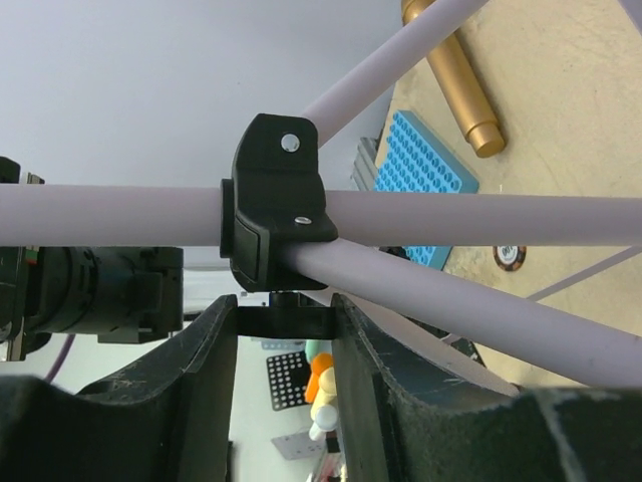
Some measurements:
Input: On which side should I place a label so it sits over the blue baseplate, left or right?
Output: right
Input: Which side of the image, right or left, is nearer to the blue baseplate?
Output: right
